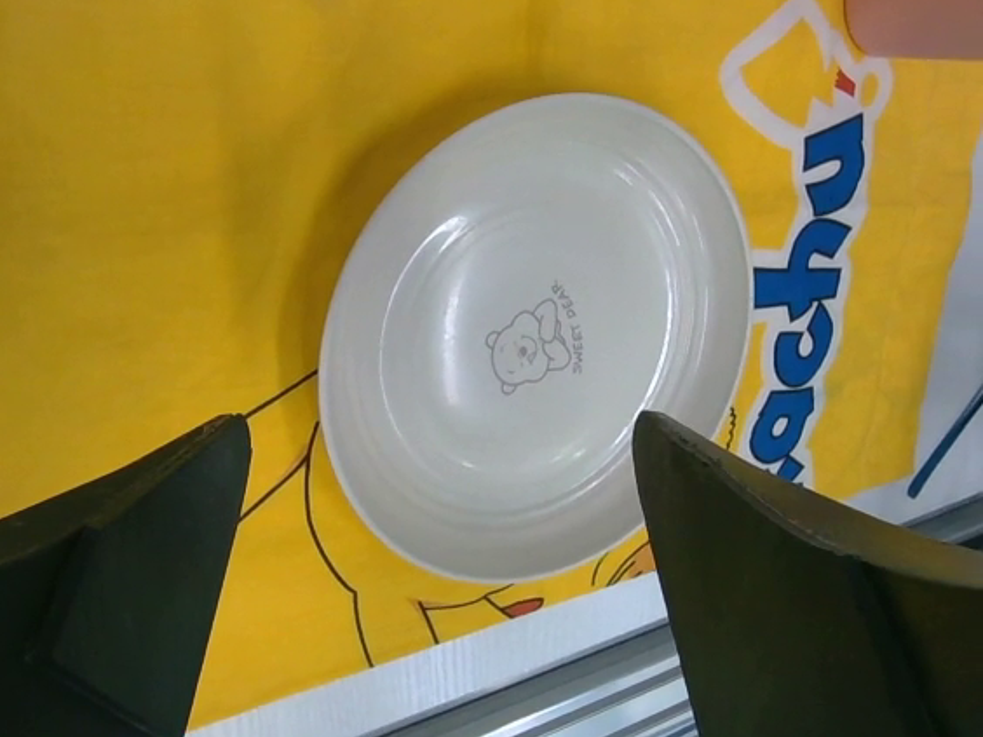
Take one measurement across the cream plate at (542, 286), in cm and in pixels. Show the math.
Real size ≈ 19.5 cm
Edges: (375, 532), (691, 137)
Size in the image = √((691 − 375)² + (532 − 137)²) = 506 px
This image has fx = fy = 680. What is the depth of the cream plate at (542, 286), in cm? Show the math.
Distance = focal length × real size / size in the image = 680 × 19.5 / 506 = 26.2 cm
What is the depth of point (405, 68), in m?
0.236
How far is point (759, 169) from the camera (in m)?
0.315
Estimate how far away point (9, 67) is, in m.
0.191
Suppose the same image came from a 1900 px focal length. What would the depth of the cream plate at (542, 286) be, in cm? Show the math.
Distance = focal length × real size / size in the image = 1900 × 19.5 / 506 = 73.2 cm
